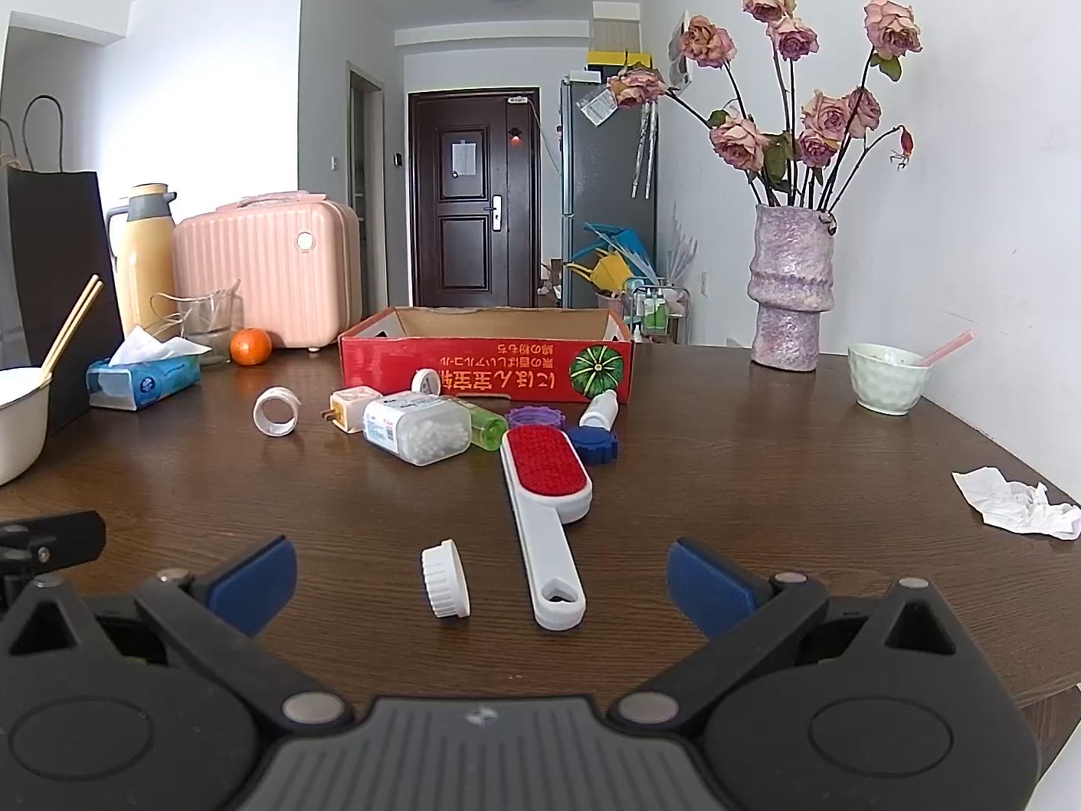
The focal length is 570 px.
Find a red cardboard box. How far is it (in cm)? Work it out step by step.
Pixel: (543, 356)
Edges: (340, 351), (632, 356)
Span in the image = √((632 − 340)² + (356 − 351)²) = 292 px
Physical span ≈ 32.6 cm
Depth = focal length × physical span / span in the image = 570 × 32.6 / 292 = 63.6 cm
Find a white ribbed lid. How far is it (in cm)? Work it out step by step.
Pixel: (441, 563)
Edges: (437, 546), (451, 616)
Span in the image = √((451 − 437)² + (616 − 546)²) = 71 px
Physical span ≈ 3.7 cm
Depth = focal length × physical span / span in the image = 570 × 3.7 / 71 = 29.7 cm
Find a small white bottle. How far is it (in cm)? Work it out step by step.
Pixel: (424, 428)
Edges: (364, 414), (470, 442)
Span in the image = √((470 − 364)² + (442 − 414)²) = 110 px
Physical span ≈ 9.7 cm
Depth = focal length × physical span / span in the image = 570 × 9.7 / 110 = 50.3 cm
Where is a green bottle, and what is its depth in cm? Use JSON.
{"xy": [488, 428], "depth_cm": 49.8}
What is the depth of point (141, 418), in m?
0.593
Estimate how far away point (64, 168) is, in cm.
296.7
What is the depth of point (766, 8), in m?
0.531
